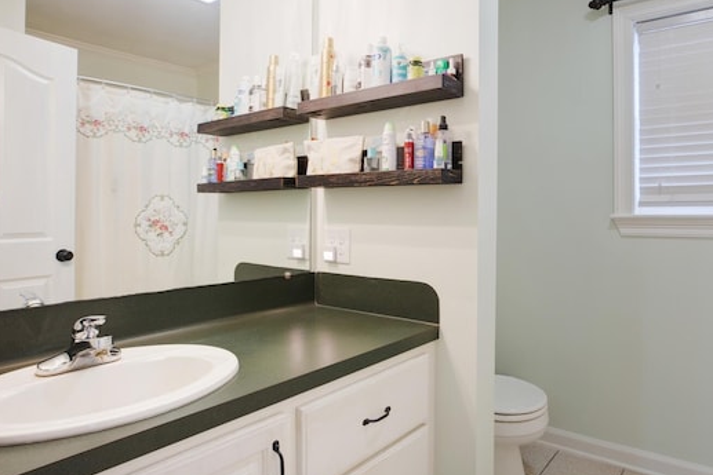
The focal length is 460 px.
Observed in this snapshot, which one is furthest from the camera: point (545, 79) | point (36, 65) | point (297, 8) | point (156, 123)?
point (545, 79)

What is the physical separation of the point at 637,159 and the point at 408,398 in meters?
1.68

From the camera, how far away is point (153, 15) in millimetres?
1402

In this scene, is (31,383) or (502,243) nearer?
(31,383)

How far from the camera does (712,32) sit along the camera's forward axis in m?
1.92

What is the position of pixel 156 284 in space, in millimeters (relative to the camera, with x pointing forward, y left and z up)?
(1373, 574, -136)

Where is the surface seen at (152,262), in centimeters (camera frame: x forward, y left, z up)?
(138, 59, -7)

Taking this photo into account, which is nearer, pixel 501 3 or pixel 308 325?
pixel 308 325

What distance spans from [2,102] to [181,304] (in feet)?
2.16

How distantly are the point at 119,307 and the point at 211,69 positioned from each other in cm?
79

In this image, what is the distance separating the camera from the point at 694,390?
1.96 meters

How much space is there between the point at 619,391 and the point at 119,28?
8.21ft

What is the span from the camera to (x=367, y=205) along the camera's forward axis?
1.61 metres

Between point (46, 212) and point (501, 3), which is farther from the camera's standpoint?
point (501, 3)

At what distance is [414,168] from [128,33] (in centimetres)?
88

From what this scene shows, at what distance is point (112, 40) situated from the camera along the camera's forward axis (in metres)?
1.30

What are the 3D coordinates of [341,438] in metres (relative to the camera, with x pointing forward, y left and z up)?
(1.10, 0.03, -0.48)

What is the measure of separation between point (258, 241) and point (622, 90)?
182 centimetres

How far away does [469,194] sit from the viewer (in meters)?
1.35

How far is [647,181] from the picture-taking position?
211cm

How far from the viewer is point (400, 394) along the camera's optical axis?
128 cm

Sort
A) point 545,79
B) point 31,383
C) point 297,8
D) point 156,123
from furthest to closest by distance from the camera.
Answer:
point 545,79, point 297,8, point 156,123, point 31,383

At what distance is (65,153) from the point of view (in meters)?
1.20
